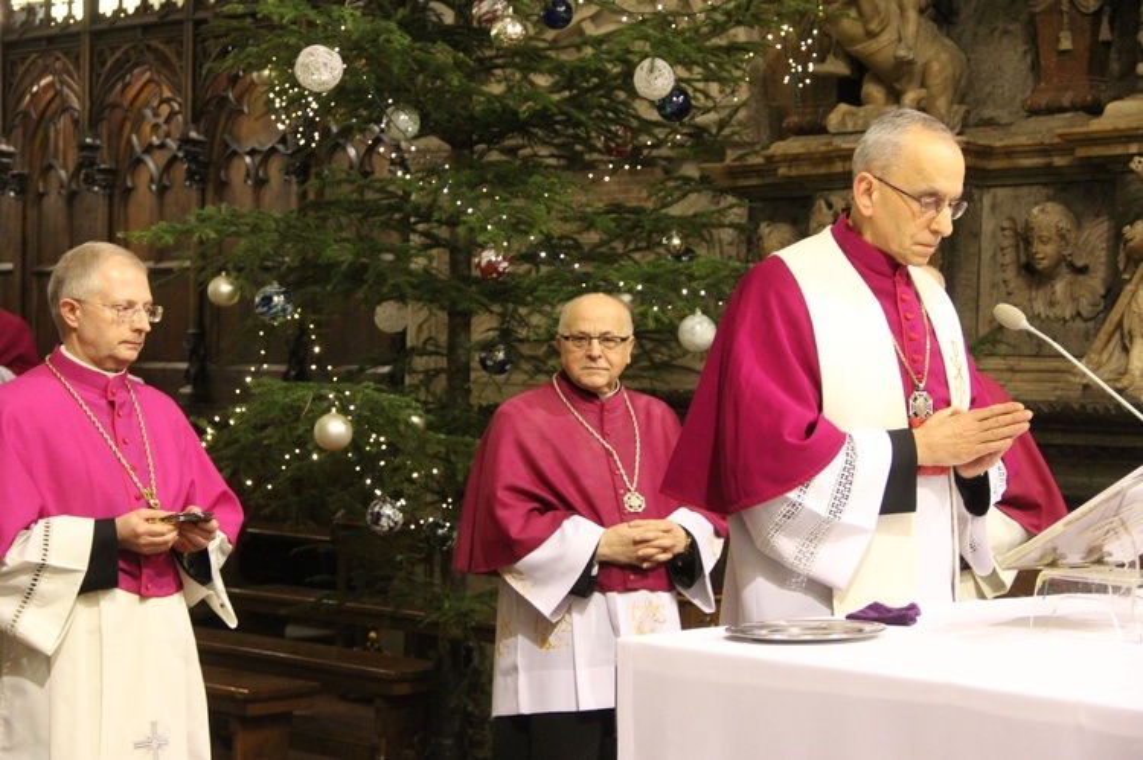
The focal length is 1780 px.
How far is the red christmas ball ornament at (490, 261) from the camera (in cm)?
592.6
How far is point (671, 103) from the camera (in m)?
6.000
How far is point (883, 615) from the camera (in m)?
2.951
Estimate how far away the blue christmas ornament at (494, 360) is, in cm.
621.9
